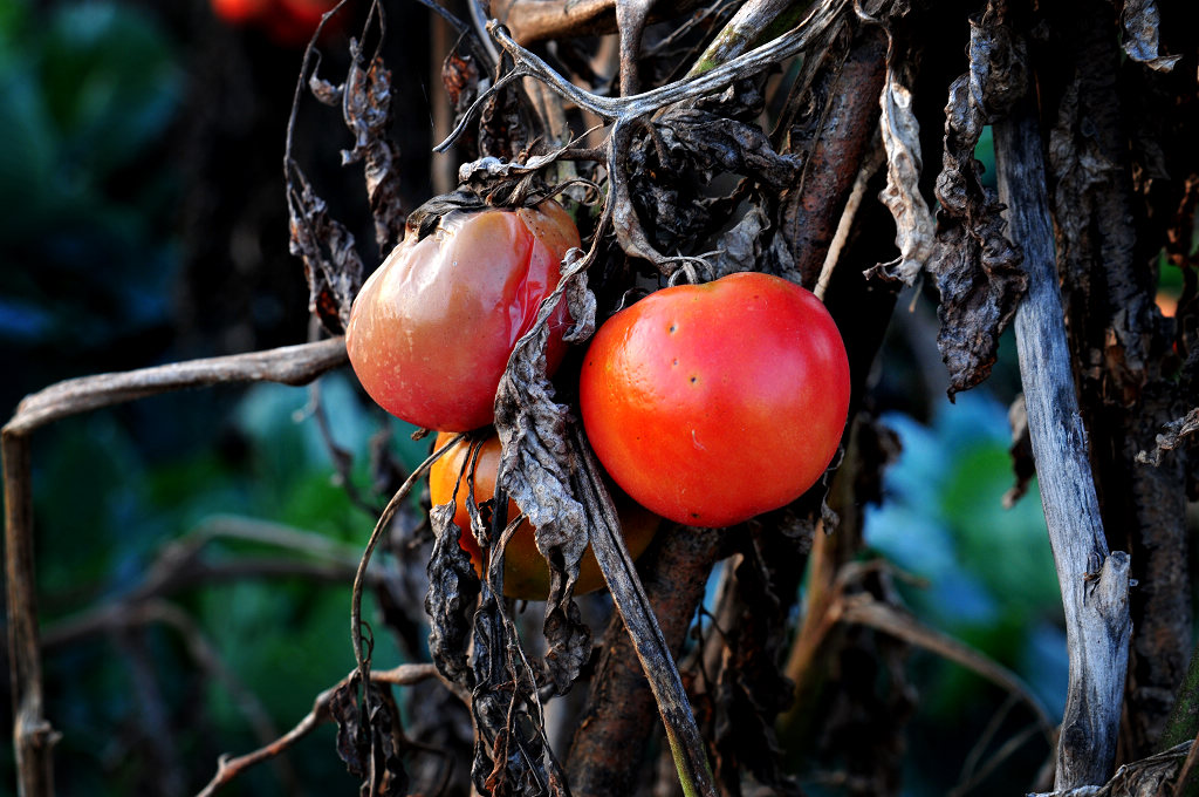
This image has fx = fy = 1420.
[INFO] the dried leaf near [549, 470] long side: 12 cm
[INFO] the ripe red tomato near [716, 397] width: 7 cm
